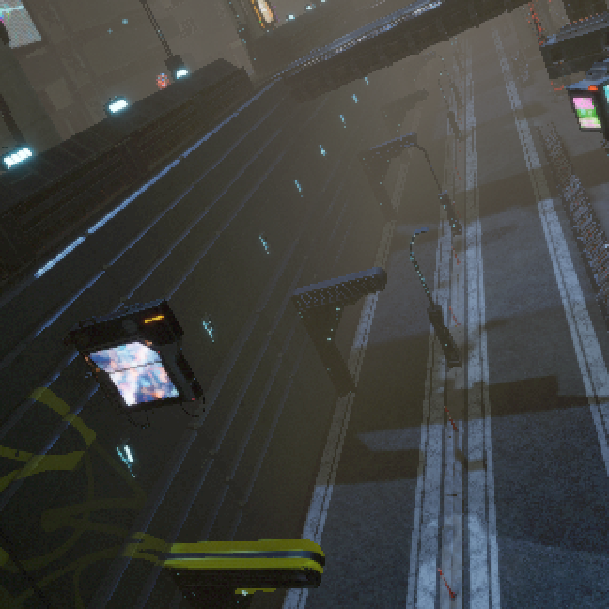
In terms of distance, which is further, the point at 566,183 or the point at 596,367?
the point at 566,183

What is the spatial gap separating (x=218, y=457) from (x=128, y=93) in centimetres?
2735

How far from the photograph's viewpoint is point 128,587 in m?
12.6

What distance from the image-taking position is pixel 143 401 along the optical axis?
1243cm

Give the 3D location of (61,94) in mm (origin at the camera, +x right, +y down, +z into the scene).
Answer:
(-15932, -13814, 36285)

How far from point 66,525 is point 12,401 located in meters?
2.80

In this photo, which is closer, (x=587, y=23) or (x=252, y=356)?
(x=252, y=356)

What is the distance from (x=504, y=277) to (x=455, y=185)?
1409 centimetres

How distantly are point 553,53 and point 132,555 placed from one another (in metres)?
21.0

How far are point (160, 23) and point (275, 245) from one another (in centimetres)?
2707

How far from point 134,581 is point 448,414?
12.1m

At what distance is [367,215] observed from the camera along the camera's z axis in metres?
38.0

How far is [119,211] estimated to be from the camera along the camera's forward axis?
594 inches

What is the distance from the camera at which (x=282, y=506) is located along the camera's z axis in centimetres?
1981

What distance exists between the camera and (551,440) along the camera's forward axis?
20.0 metres

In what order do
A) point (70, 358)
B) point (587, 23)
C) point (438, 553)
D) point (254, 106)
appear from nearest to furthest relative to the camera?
point (70, 358) → point (438, 553) → point (587, 23) → point (254, 106)

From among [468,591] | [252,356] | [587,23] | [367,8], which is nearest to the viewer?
[468,591]

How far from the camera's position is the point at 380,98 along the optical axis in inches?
1984

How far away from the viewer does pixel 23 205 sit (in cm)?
1276

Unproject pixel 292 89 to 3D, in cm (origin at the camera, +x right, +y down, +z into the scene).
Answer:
(-72, -1092, 2996)

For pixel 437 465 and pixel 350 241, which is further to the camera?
pixel 350 241

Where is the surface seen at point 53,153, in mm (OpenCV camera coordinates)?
(-6637, -4022, 14730)

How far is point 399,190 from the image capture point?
4524cm
